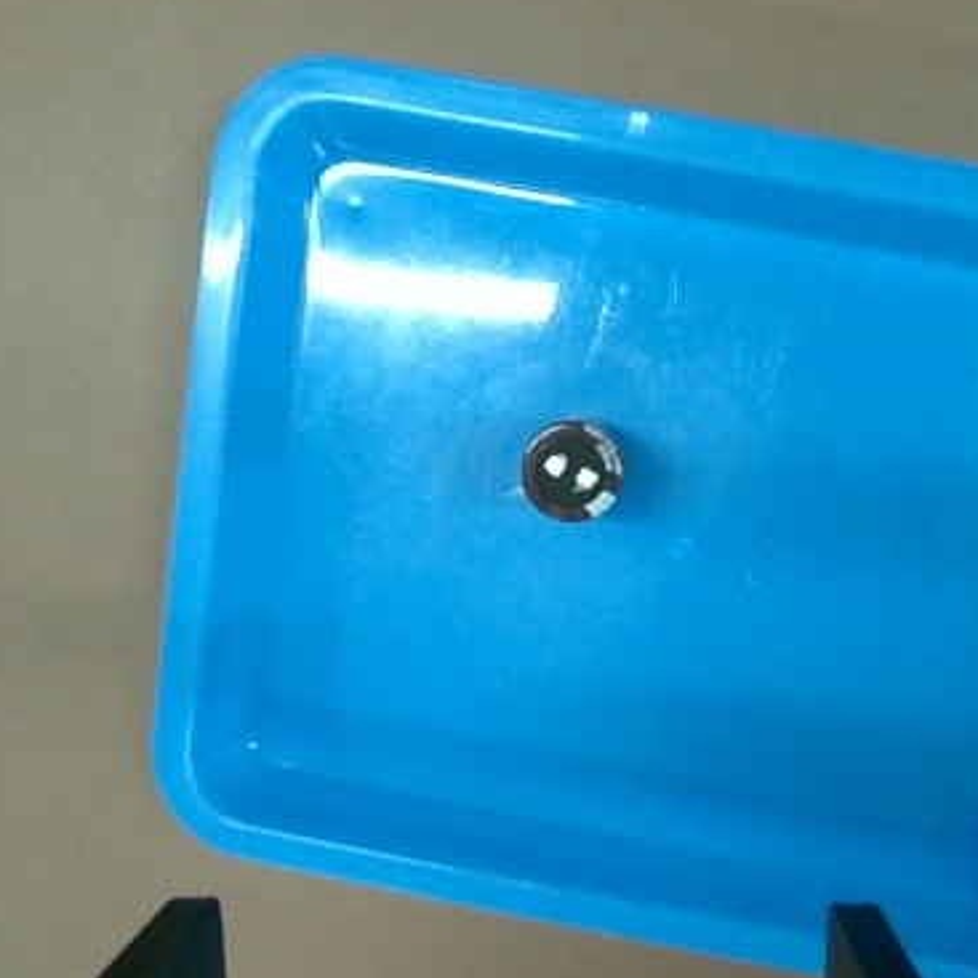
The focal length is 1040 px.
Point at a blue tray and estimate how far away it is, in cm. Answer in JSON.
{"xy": [934, 414], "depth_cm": 34.5}
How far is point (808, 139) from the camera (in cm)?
30.3
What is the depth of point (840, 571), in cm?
35.7
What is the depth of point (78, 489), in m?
0.369
